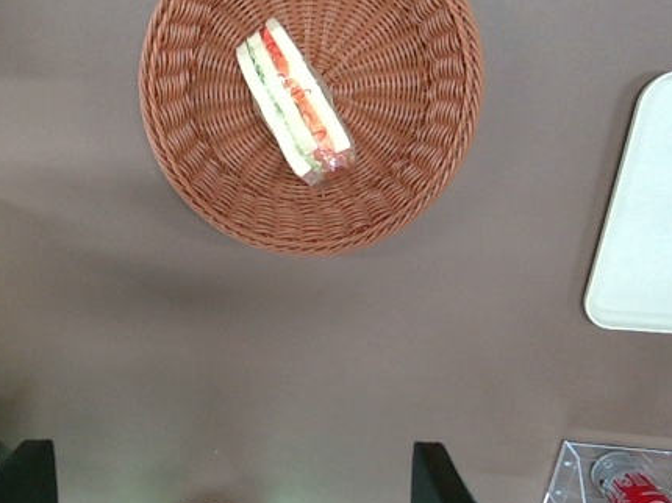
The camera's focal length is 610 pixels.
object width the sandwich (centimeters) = 5.2
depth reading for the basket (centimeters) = 56.8
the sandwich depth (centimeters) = 48.2
